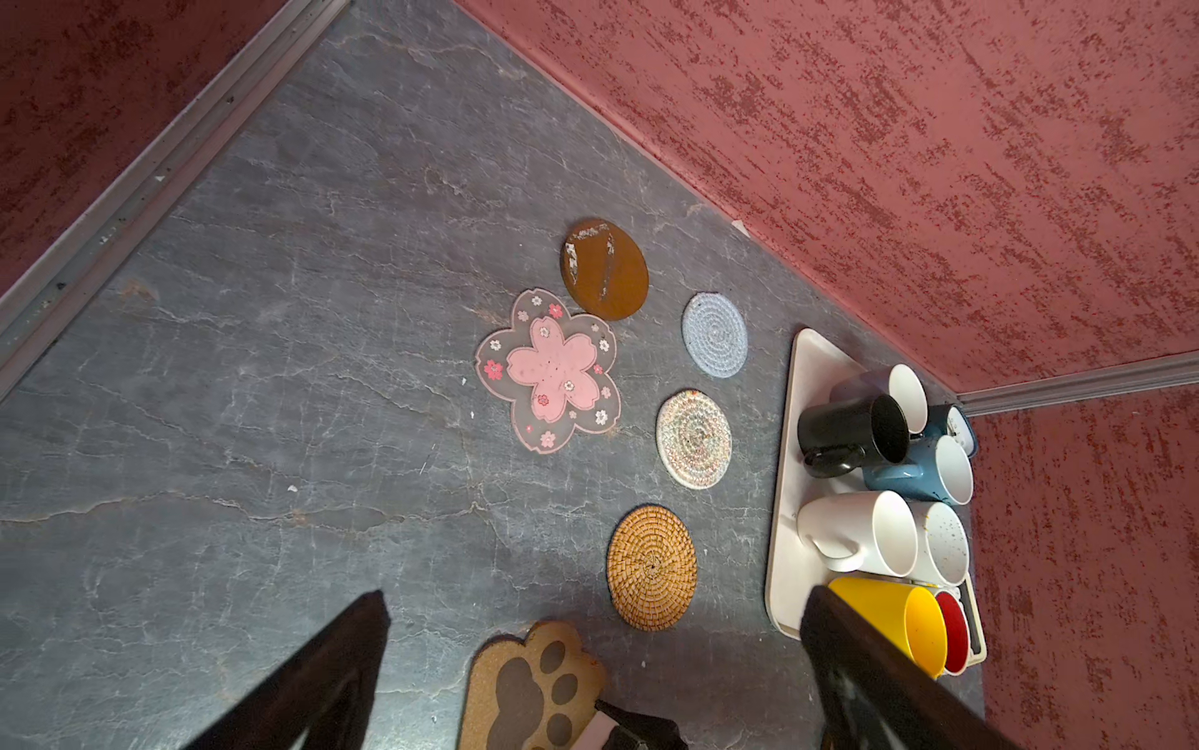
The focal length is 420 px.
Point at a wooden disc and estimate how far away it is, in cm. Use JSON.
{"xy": [606, 274], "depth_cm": 47.0}
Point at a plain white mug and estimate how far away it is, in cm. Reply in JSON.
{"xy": [859, 527], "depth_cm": 44.9}
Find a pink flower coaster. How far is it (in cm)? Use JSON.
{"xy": [543, 363], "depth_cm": 41.9}
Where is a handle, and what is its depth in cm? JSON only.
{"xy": [826, 462], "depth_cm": 52.7}
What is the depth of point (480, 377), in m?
0.385
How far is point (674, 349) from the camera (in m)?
0.508
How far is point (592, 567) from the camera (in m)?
0.395
